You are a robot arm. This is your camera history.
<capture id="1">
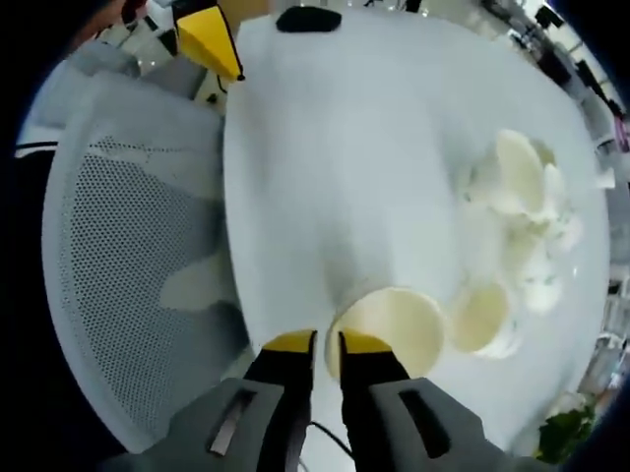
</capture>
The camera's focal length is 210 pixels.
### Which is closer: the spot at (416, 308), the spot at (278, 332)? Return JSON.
{"value": "spot at (416, 308)"}

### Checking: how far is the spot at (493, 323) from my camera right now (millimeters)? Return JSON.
{"value_mm": 116}

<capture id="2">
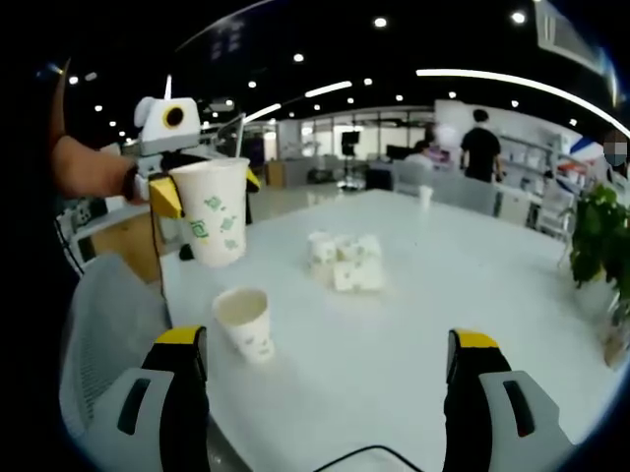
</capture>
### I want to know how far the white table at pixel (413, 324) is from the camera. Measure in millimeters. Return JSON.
{"value_mm": 287}

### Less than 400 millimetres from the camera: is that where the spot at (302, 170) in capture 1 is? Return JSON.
{"value": true}

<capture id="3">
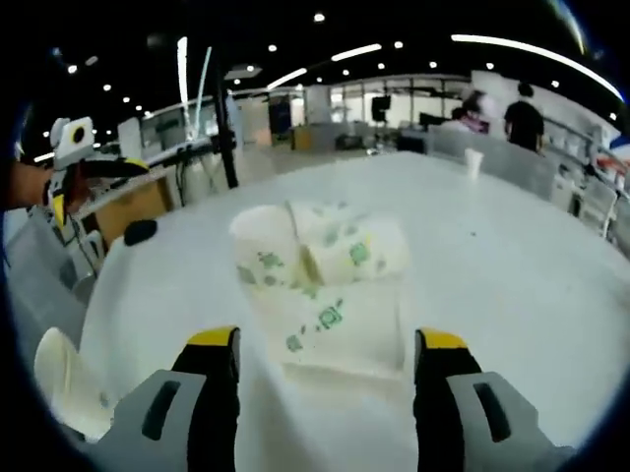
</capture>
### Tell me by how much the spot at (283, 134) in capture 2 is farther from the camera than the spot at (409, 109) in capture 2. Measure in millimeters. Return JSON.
{"value_mm": 892}

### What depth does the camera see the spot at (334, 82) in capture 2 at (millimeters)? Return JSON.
{"value_mm": 3806}

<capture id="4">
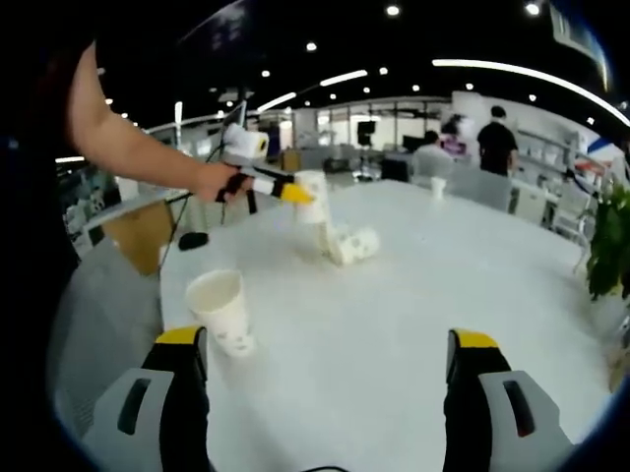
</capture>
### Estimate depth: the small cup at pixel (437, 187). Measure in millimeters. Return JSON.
{"value_mm": 828}

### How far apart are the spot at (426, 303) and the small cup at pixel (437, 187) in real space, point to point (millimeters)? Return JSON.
{"value_mm": 714}

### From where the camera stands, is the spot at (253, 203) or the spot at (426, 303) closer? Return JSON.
{"value": "spot at (426, 303)"}

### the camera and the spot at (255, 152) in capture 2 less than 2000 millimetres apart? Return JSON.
{"value": false}

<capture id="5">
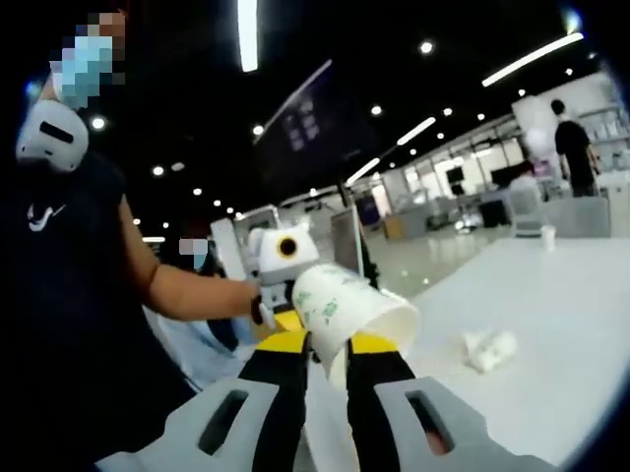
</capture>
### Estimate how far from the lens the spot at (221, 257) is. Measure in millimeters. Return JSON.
{"value_mm": 6563}

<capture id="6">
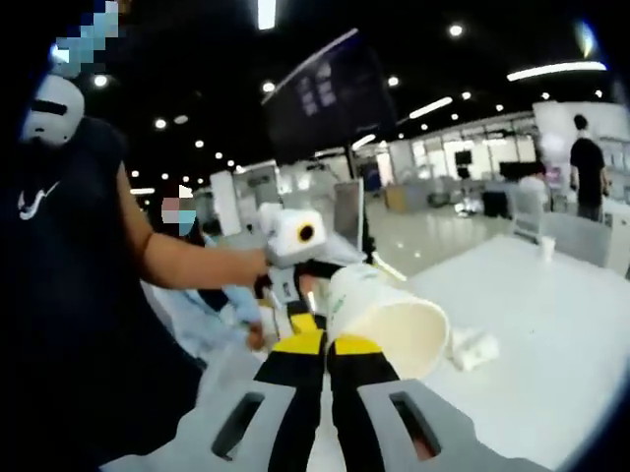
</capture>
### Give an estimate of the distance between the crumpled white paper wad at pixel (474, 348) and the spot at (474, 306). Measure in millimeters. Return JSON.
{"value_mm": 236}

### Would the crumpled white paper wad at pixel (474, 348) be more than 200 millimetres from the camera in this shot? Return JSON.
{"value": true}

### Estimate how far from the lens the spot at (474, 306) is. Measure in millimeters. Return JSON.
{"value_mm": 482}

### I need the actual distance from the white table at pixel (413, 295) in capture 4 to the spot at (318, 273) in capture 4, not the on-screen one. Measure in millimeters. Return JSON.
{"value_mm": 178}

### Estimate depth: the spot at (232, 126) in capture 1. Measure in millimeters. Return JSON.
{"value_mm": 184}

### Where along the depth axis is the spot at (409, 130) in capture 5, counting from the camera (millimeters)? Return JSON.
{"value_mm": 4202}

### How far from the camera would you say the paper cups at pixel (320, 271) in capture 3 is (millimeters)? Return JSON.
{"value_mm": 160}

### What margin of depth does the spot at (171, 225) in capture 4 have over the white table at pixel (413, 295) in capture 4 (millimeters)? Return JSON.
{"value_mm": 1242}

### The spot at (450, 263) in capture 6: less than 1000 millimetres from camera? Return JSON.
{"value": true}

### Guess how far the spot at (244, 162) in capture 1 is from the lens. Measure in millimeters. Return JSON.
{"value_mm": 183}

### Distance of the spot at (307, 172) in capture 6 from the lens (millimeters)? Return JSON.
{"value_mm": 6549}

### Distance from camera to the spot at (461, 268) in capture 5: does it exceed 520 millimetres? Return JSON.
{"value": true}

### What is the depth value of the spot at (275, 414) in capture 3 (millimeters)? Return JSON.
{"value_mm": 99}

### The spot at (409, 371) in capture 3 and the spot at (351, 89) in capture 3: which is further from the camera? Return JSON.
{"value": "spot at (351, 89) in capture 3"}

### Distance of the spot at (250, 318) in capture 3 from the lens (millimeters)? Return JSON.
{"value_mm": 172}

